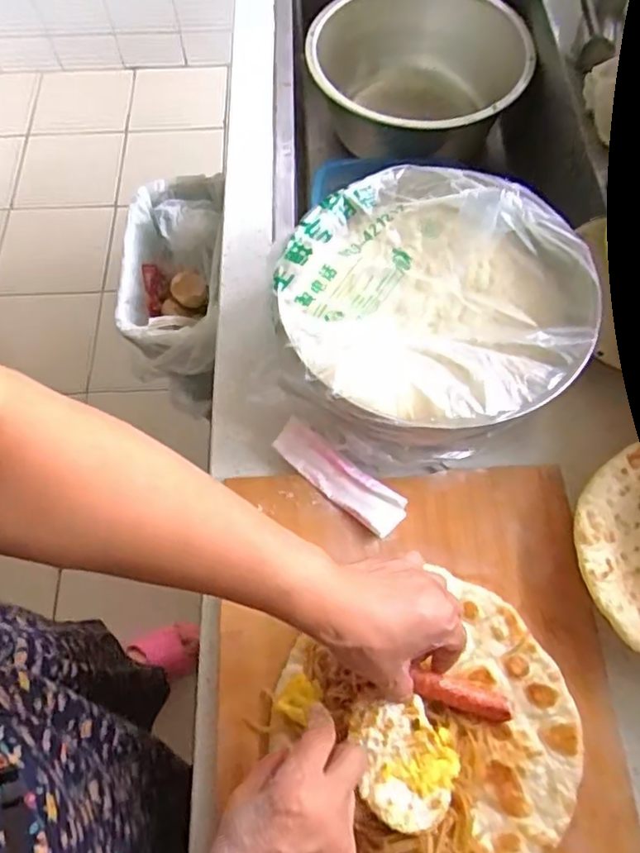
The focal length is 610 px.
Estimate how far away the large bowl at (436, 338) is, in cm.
54.9
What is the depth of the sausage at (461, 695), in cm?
44.6
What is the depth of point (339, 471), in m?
0.532
